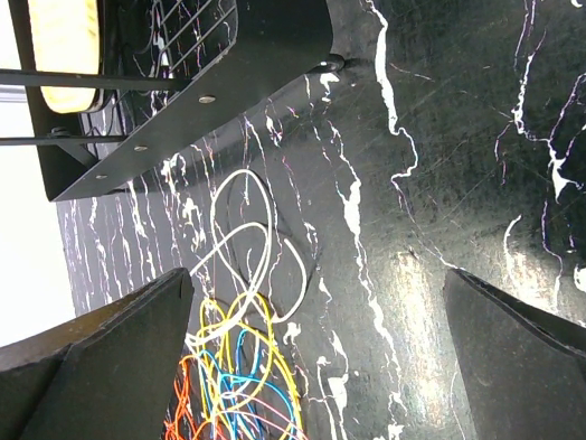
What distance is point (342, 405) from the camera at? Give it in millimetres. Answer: About 253 millimetres.
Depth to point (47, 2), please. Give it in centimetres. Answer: About 41.3 centimetres.
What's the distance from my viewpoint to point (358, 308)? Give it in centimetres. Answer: About 23.3 centimetres.
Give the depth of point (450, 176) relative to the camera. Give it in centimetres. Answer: About 18.0 centimetres.
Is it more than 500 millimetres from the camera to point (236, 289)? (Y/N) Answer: N.
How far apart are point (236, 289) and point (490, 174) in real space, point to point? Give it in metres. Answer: About 0.216 metres.
